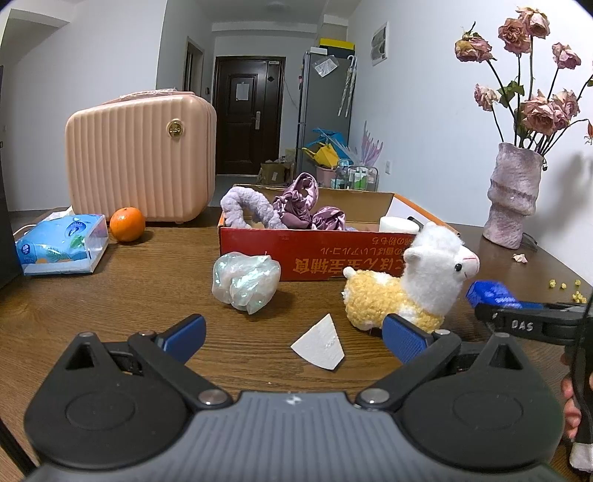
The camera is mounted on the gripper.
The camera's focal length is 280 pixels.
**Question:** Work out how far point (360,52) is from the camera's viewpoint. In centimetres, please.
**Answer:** Maybe 223.7 centimetres.

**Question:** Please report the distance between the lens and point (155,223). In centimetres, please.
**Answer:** 47.8 centimetres from the camera.

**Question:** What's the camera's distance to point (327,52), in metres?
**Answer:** Around 2.391 metres.

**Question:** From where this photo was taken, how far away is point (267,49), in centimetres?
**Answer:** Roughly 365.0 centimetres.

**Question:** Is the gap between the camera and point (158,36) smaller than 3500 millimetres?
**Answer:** yes

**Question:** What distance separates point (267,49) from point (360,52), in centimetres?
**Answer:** Looks like 219.7 centimetres.

